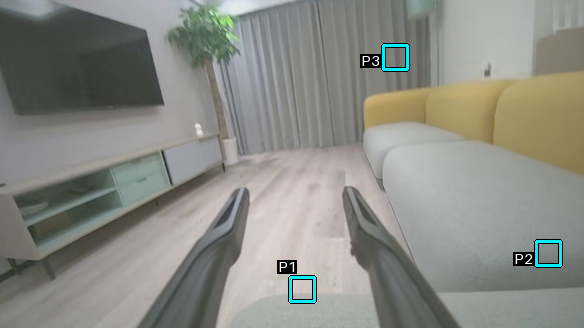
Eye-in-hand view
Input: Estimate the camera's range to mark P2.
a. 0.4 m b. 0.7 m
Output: a. 0.4 m
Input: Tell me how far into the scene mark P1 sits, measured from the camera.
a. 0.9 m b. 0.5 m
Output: a. 0.9 m
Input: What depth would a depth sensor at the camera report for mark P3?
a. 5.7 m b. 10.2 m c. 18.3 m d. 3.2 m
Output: d. 3.2 m
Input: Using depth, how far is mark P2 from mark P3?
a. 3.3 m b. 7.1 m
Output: a. 3.3 m
